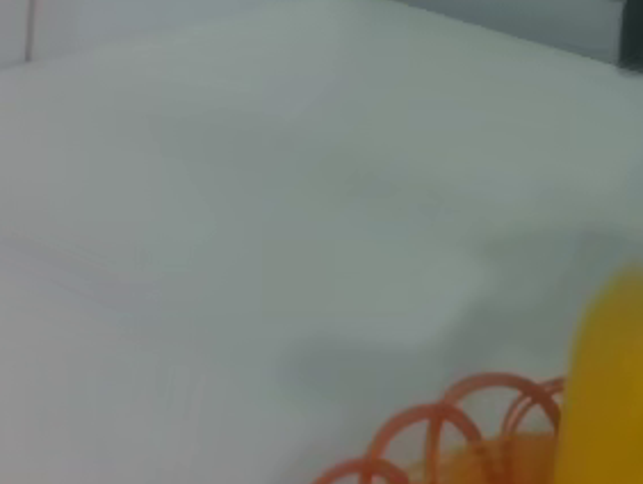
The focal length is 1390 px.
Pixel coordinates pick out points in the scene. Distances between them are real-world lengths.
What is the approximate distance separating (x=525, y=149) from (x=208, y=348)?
1.090 feet

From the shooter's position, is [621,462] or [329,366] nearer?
[621,462]

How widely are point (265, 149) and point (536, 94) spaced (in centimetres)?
25.6

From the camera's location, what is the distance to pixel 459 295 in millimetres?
589

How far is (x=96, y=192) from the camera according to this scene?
2.070 ft

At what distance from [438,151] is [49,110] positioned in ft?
0.69

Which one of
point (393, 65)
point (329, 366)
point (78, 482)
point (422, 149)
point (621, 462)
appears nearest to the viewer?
point (621, 462)

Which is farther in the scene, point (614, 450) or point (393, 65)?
point (393, 65)

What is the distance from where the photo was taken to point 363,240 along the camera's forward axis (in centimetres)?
62.8

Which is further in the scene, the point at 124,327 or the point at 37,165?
the point at 37,165

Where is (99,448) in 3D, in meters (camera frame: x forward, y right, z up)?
(0.441, -0.069, -0.064)

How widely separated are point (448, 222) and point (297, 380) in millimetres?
188

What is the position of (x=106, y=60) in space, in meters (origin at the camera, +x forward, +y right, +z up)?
(0.816, -0.126, 0.106)

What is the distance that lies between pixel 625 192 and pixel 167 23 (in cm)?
32.6

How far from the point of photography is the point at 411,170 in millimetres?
728

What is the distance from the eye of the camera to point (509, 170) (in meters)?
0.75

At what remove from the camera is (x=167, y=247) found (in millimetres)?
588

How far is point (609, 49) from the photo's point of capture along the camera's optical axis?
3.540 feet

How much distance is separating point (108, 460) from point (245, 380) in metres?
0.07

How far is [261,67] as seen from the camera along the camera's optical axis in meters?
0.86

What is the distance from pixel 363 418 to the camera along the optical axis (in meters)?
0.48

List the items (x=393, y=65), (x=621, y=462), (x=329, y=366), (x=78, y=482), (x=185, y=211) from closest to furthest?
(x=621, y=462), (x=78, y=482), (x=329, y=366), (x=185, y=211), (x=393, y=65)

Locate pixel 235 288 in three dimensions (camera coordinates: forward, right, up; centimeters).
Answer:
(56.0, -3.4, -1.9)
